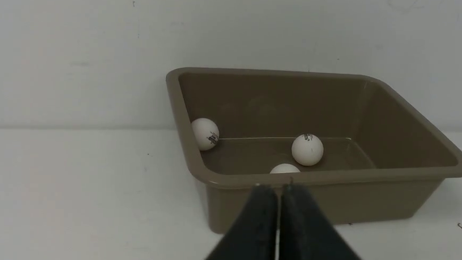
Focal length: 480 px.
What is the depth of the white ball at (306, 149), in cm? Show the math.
Real span ≈ 3.9 cm
Edge pixels: (291, 149), (323, 149)
Apparent span = 323 - 291 = 32 px
Depth = focal length × real span / apparent span = 480 × 3.9 / 32 = 58.5 cm
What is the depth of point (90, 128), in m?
0.587
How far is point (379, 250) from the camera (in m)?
0.507
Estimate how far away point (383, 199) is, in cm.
48.9
